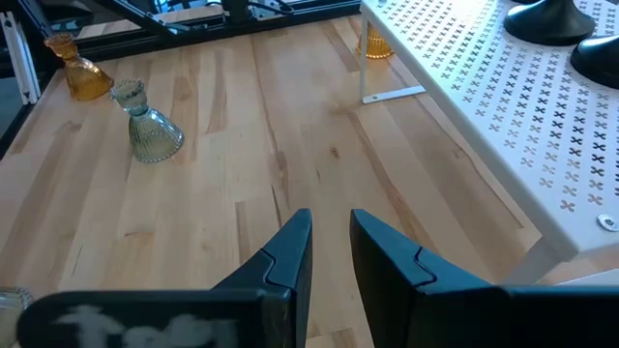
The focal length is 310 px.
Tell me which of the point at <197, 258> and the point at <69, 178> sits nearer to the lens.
the point at <197, 258>

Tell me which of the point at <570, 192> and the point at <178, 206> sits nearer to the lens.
the point at <570, 192>

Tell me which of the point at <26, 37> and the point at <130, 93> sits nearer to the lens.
the point at <130, 93>

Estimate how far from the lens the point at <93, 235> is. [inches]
around 13.4in

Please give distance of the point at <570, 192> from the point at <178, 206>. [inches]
around 13.7in

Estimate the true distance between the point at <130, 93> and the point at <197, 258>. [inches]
around 8.1in

